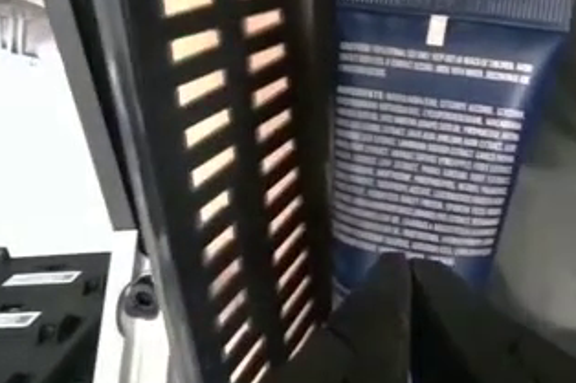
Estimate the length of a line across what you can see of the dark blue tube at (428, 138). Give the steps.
Real size ≈ 3.8 cm
Opposite edges: (331, 135), (523, 142)
Apparent size = sqrt((523 - 331)^2 + (142 - 135)^2) = 192 px
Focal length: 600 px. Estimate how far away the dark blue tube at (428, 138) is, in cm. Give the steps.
Distance from the camera = focal length * real size / apparent size = 600 * 3.8 / 192 = 11.9 cm
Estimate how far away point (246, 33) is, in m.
0.107
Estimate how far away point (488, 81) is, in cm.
11.3
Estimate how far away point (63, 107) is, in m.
1.057
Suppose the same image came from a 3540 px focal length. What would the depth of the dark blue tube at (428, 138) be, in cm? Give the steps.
Distance from the camera = focal length * real size / apparent size = 3540 * 3.8 / 192 = 70.1 cm
